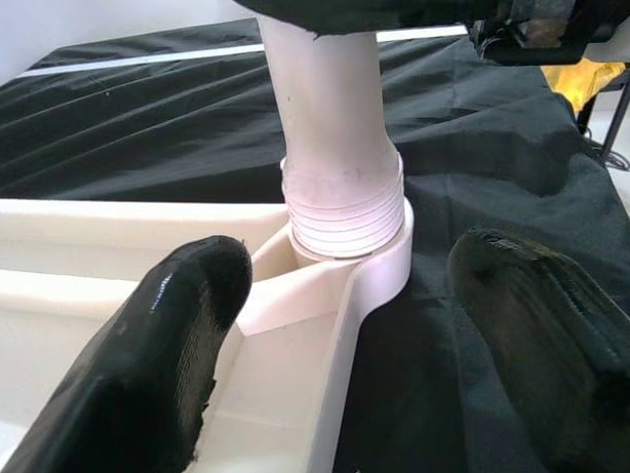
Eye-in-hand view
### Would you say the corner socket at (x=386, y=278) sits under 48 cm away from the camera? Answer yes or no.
Yes.

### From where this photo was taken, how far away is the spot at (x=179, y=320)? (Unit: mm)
67

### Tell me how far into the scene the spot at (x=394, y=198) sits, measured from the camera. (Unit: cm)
18.3

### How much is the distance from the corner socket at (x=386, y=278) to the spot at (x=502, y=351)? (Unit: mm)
122

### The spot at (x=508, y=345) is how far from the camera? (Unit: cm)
7.7

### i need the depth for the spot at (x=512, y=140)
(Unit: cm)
30.6

